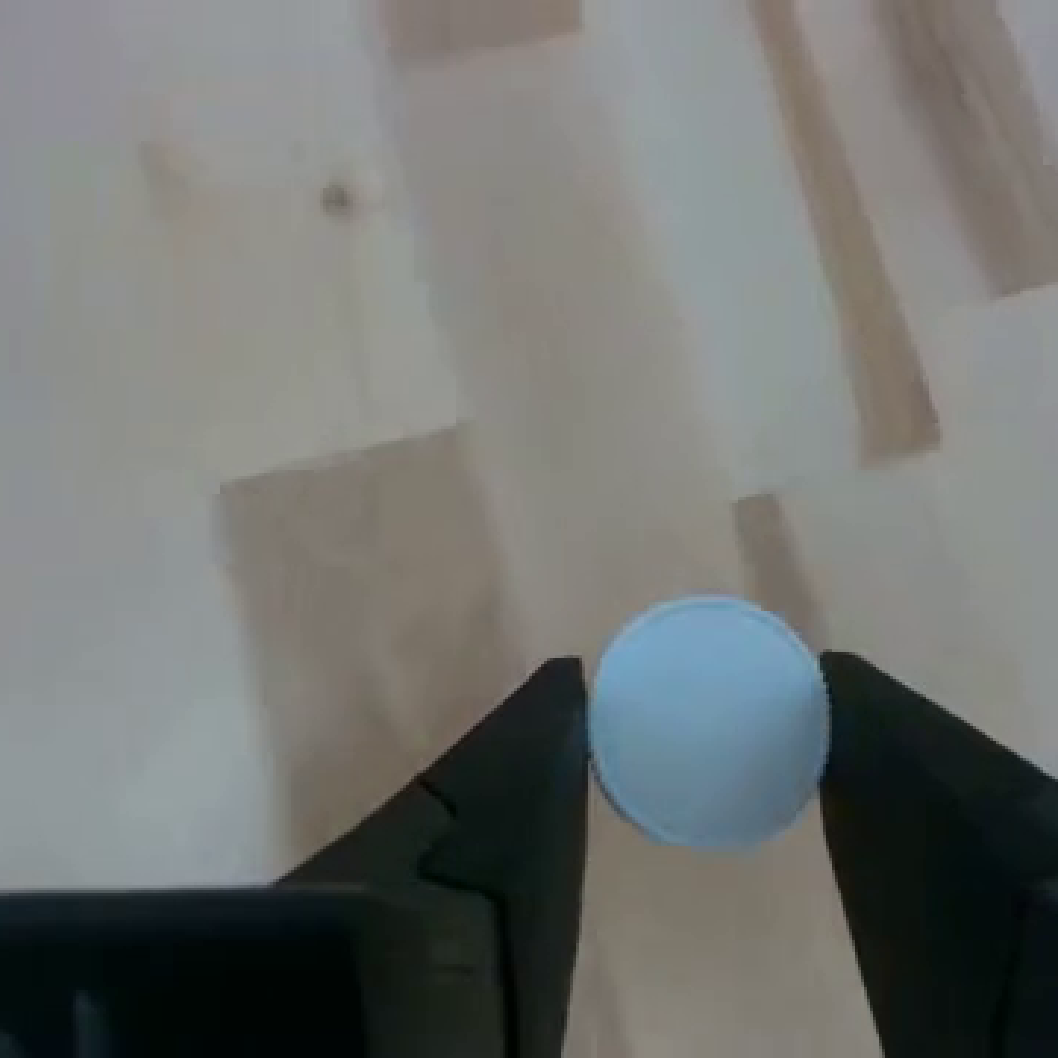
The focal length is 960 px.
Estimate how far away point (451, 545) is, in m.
0.17
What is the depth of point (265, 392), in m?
0.17
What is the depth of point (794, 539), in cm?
17.6
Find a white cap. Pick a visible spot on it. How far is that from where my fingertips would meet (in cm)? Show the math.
Where the fingertips would meet: at (694, 704), depth: about 11.0 cm
White cap: at (709, 709), depth: about 9.6 cm
Ahead = object depth - fingertip depth = 9.6 - 11.0 = -1.4 cm
Right of the fingertips: about 0.0 cm
Down from the fingertips: about -0.2 cm
Total distance = sqrt(ahead^2 + right^2 + down^2) = sqrt((-1.4)^2 + 0.0^2 + (-0.2)^2) = 1.4 cm
